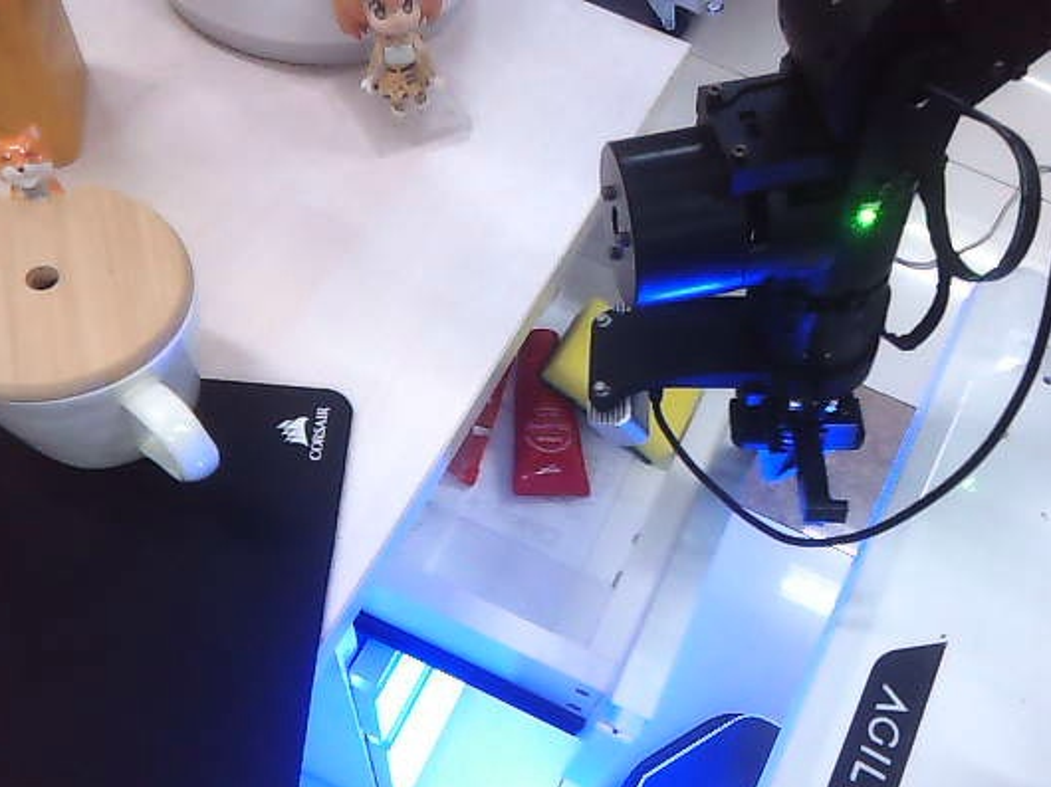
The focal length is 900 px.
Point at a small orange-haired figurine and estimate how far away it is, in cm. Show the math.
Pixel: (26, 169)
Edges: (0, 174), (44, 156)
Size in the image = sqrt((44 - 0)^2 + (174 - 156)^2) = 48 px
Real size ≈ 1.8 cm
Depth = focal length * real size / size in the image = 900 * 1.8 / 48 = 33.8 cm
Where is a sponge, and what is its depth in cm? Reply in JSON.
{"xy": [564, 375], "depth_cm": 50.3}
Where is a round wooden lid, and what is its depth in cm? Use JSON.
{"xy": [54, 296], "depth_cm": 34.8}
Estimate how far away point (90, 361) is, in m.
0.34
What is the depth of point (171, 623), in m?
0.37
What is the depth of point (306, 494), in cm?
41.0
